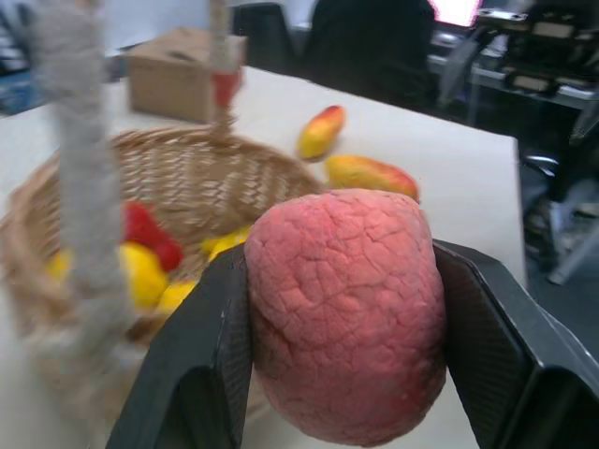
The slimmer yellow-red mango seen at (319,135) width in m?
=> 0.046
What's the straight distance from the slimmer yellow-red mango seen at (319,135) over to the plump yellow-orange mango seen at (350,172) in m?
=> 0.108
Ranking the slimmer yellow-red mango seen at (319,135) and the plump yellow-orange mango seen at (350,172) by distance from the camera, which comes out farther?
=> slimmer yellow-red mango
